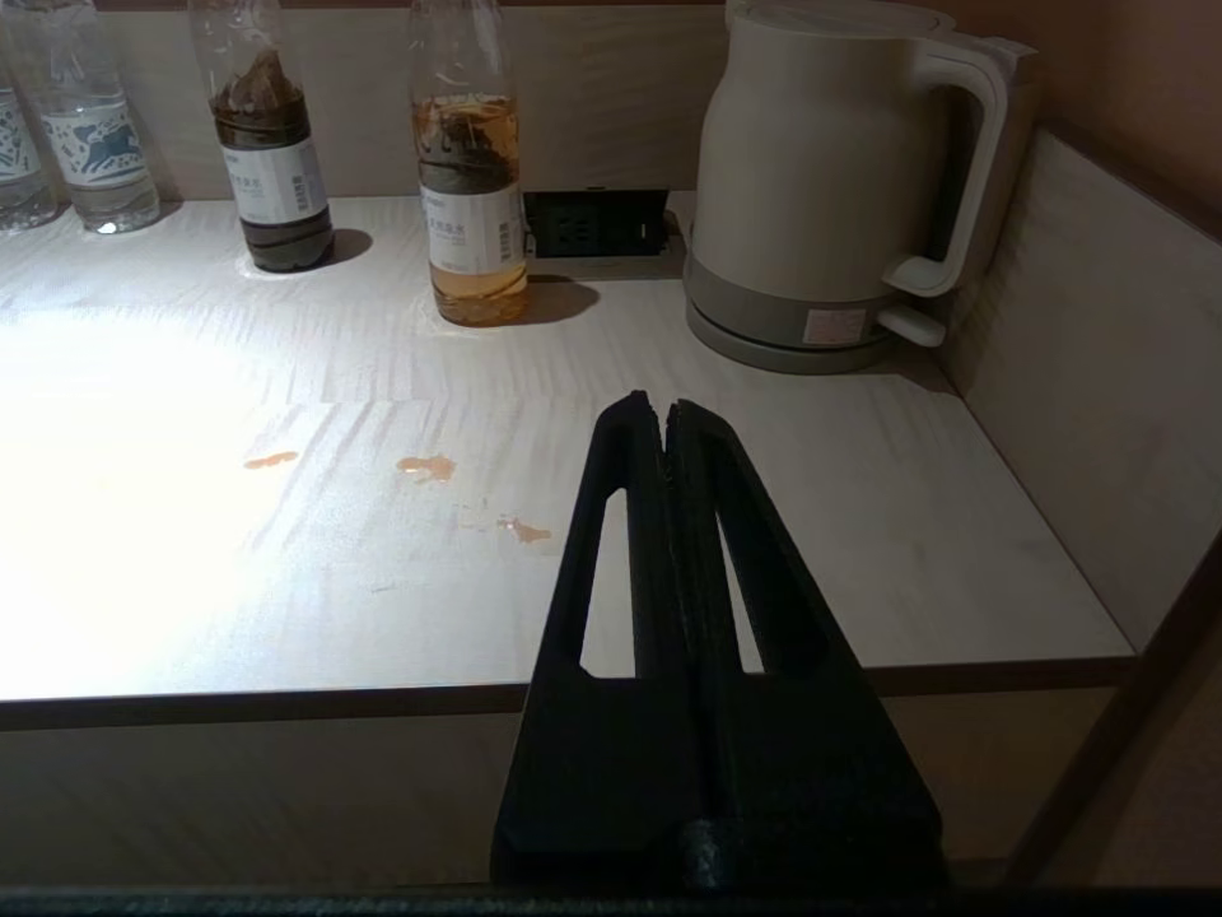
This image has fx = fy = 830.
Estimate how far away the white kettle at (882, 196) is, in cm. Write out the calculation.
Actual size ~ 16.5 cm
Edges: (700, 158), (1001, 221)
Apparent size = sqrt((1001 - 700)**2 + (221 - 158)**2) = 308 px
Distance = focal length * actual size / apparent size = 830 * 16.5 / 308 = 44.5 cm
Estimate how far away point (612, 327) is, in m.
0.532
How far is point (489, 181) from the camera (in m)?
0.481
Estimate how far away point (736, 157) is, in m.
0.447
